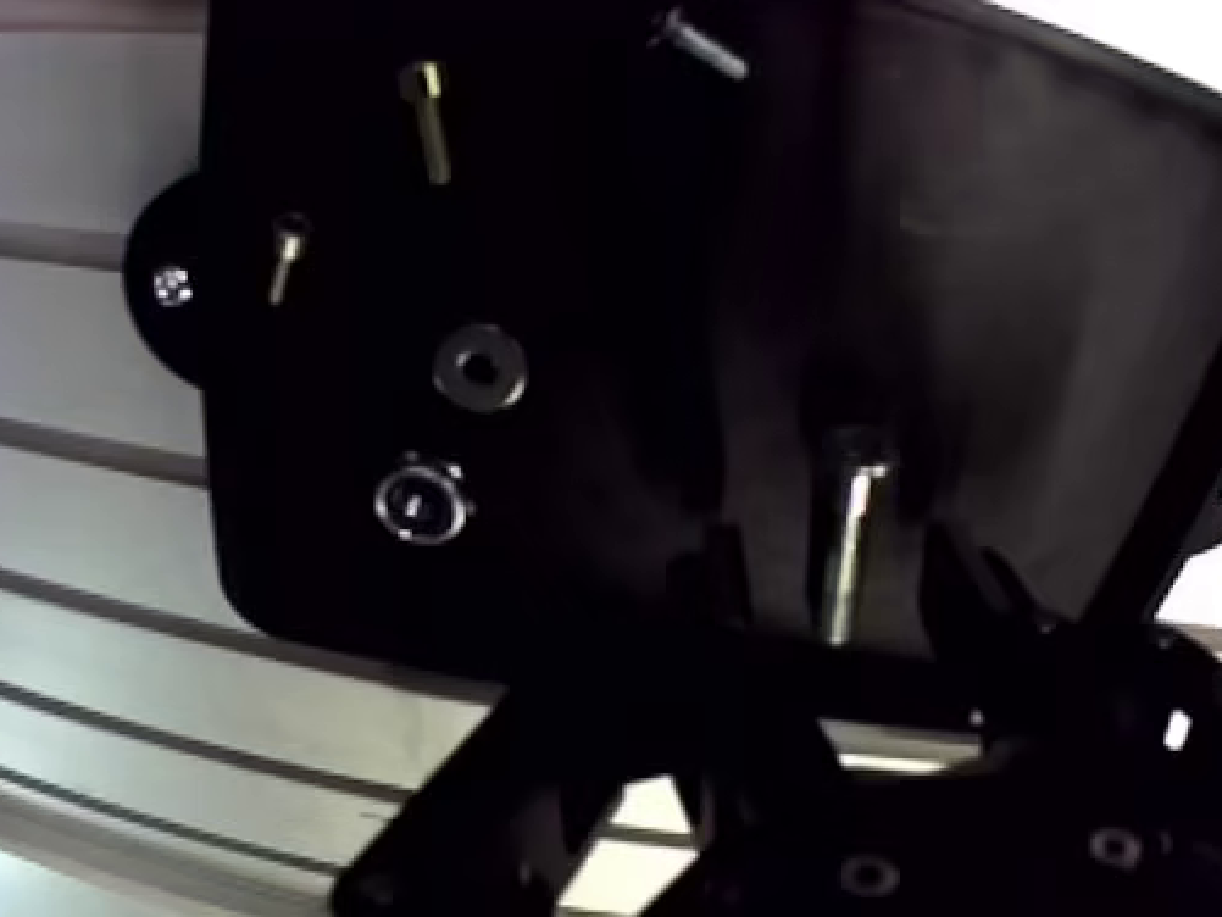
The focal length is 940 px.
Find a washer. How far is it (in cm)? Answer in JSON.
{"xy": [476, 367], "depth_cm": 16.8}
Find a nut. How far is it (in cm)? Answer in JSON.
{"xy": [420, 498], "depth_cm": 17.8}
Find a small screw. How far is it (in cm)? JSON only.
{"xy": [289, 257], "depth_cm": 15.3}
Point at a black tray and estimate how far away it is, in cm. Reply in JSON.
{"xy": [1059, 271], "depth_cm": 15.8}
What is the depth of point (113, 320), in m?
0.170
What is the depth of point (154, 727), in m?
0.239
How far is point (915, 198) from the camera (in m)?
0.152
